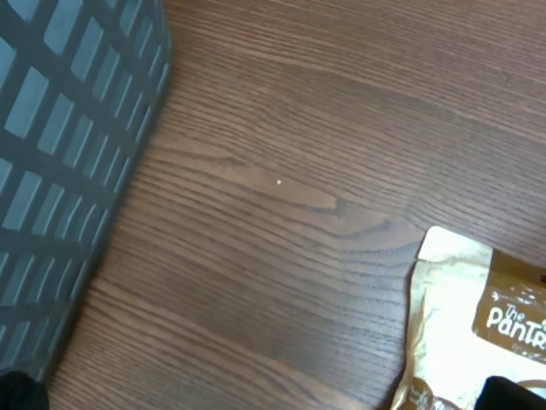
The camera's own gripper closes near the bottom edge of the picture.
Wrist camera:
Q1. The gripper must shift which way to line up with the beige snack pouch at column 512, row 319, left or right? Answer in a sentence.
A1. The lateral correction needed for the beige snack pouch at column 512, row 319 is to the right.

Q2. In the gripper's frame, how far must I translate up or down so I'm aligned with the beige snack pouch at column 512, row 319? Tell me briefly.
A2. Move 9.1 cm down.

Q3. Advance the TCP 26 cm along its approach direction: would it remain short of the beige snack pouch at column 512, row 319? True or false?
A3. False

